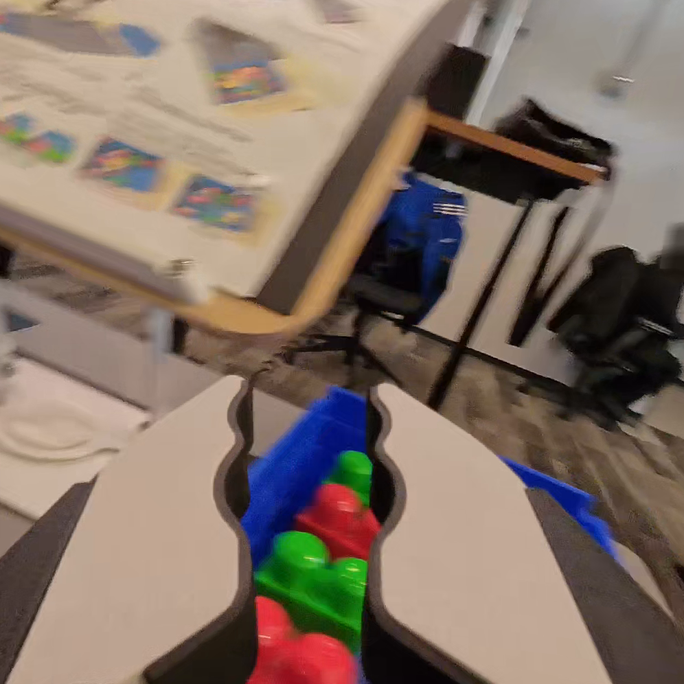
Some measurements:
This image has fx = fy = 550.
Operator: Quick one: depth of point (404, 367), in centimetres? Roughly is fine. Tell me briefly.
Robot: Relative to the camera, point (404, 367) sits at a depth of 375 cm.
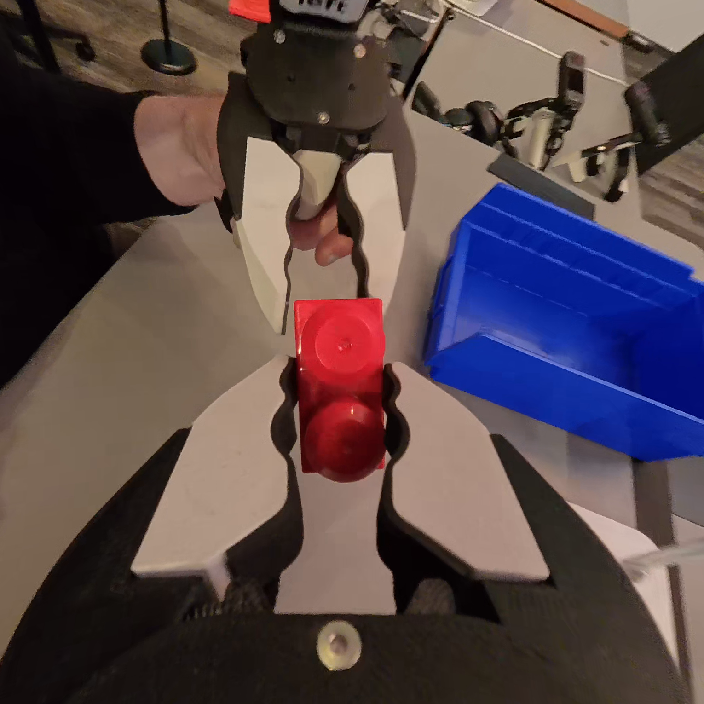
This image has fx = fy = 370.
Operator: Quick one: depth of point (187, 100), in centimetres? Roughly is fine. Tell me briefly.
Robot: Relative to the camera, point (187, 100) sits at a depth of 27 cm.
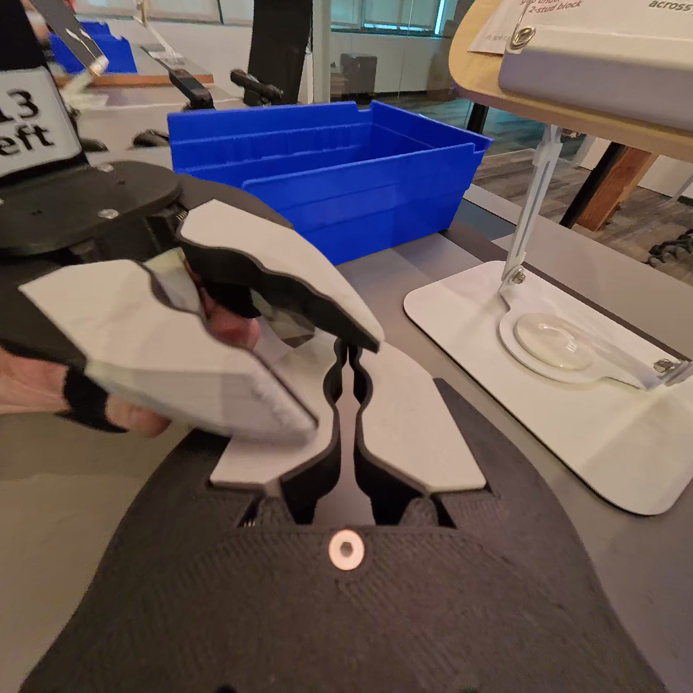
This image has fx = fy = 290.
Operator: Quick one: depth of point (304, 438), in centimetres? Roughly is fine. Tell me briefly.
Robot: Relative to the camera, point (304, 438) sits at a depth of 7 cm.
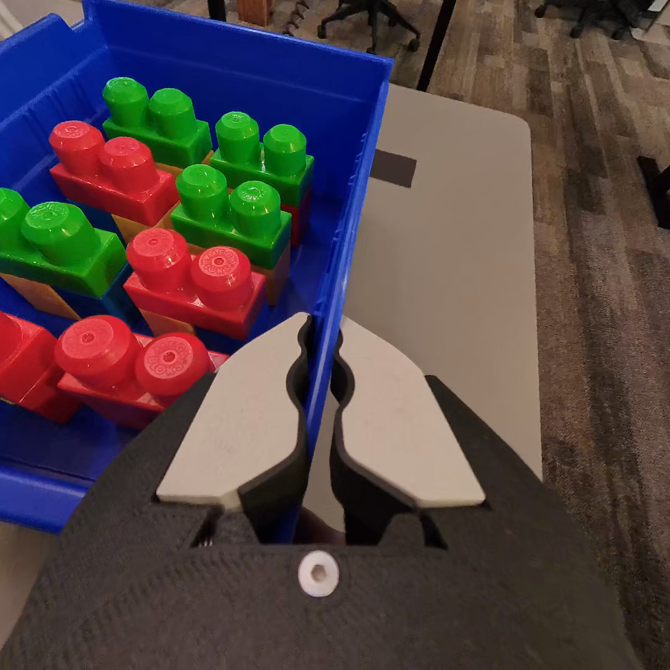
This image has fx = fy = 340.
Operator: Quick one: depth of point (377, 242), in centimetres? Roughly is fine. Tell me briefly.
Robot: Relative to the camera, point (377, 242) sits at a depth of 28 cm.
